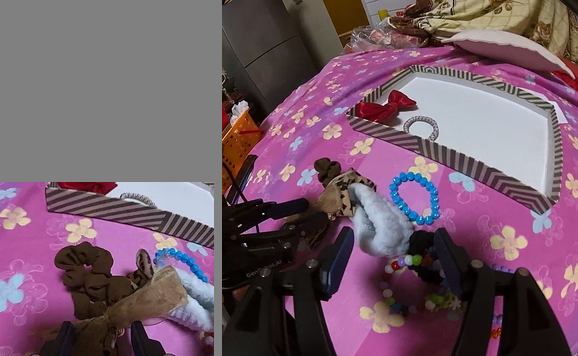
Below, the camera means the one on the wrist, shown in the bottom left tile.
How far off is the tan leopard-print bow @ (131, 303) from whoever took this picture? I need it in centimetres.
11.1

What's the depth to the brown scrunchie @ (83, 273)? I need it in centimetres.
13.1

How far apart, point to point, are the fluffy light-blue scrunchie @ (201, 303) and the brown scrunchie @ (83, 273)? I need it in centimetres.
10.2

